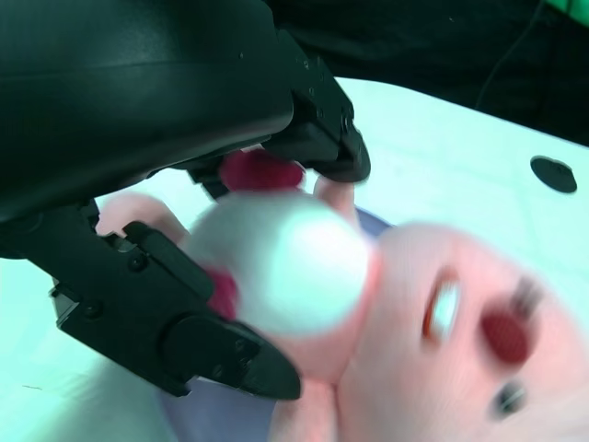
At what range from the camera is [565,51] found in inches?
23.76

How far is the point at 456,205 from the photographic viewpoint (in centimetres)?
34.2

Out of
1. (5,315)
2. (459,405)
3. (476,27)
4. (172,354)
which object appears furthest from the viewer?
(476,27)

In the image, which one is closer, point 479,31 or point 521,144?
point 521,144

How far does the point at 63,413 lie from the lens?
0.604 feet

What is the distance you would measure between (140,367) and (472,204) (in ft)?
1.11

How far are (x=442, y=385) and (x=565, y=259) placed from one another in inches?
11.07

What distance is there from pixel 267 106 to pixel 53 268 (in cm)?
5.7

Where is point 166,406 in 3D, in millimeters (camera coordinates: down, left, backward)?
(98, 71, -191)

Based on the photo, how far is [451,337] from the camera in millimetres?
131

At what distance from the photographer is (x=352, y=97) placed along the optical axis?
41.1 centimetres

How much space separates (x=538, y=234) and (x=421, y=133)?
0.502 feet

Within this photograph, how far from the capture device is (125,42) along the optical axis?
61mm

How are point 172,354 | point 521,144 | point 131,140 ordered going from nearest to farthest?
1. point 131,140
2. point 172,354
3. point 521,144

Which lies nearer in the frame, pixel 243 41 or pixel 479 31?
pixel 243 41

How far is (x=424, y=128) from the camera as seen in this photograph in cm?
40.7

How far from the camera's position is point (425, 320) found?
0.432ft

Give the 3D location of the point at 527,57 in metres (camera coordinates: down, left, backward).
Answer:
(-0.282, -0.393, -0.622)

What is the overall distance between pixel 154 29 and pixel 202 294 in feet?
0.19

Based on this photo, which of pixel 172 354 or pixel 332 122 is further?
pixel 332 122

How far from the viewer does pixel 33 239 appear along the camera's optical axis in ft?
0.22

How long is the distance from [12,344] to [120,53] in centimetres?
20.9

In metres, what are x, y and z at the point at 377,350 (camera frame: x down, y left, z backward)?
(0.048, -0.029, -0.134)
